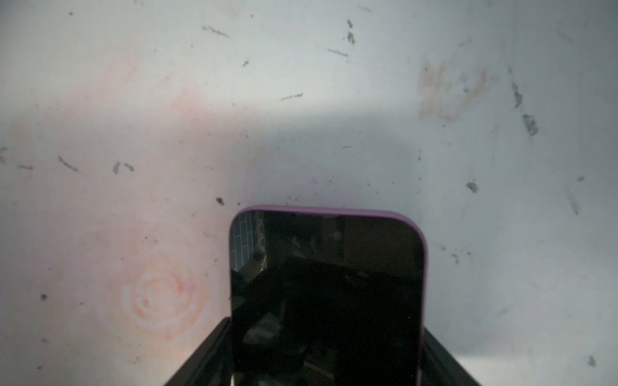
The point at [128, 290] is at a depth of 9.9 cm.
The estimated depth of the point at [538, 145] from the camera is 8.9 cm.
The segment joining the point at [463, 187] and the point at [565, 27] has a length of 6.9 cm.
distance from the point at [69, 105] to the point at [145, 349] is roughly 10.6 cm
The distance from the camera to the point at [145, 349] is 10.1 cm.
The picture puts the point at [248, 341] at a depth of 8.1 cm.
